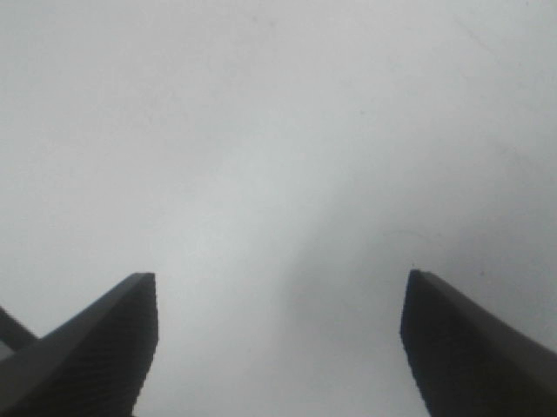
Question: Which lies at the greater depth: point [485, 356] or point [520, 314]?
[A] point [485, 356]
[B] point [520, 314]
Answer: [B] point [520, 314]

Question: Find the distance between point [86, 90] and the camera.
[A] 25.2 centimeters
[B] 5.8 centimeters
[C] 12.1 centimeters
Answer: [A] 25.2 centimeters

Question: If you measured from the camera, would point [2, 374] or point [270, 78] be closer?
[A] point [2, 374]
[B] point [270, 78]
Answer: [A] point [2, 374]

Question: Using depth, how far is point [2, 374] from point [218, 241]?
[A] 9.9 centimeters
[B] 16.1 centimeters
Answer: [B] 16.1 centimeters

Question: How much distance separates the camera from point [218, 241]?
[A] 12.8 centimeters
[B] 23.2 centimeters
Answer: [B] 23.2 centimeters

